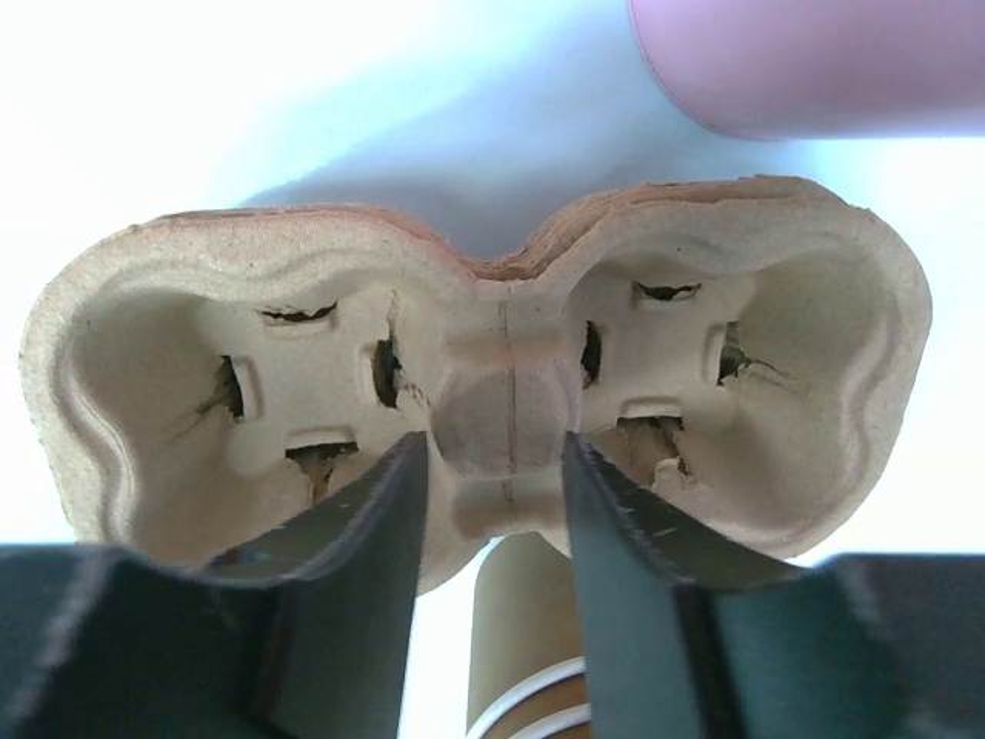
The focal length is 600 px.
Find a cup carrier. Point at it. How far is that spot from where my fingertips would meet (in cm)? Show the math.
Where the fingertips would meet: pixel (494, 442), depth ≈ 14.9 cm
Cup carrier: pixel (308, 354), depth ≈ 18.0 cm
Forward = object depth - fingertip depth = 18.0 - 14.9 = 3.1 cm
Right of the fingertips ≈ -5.6 cm
Down from the fingertips ≈ -2.2 cm
Straight-line distance = √(forward² + right² + down²) = √(3.1² + (-5.6)² + (-2.2)²) = 6.8 cm
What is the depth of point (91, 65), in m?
0.175
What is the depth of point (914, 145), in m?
0.211
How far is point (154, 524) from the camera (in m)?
0.152
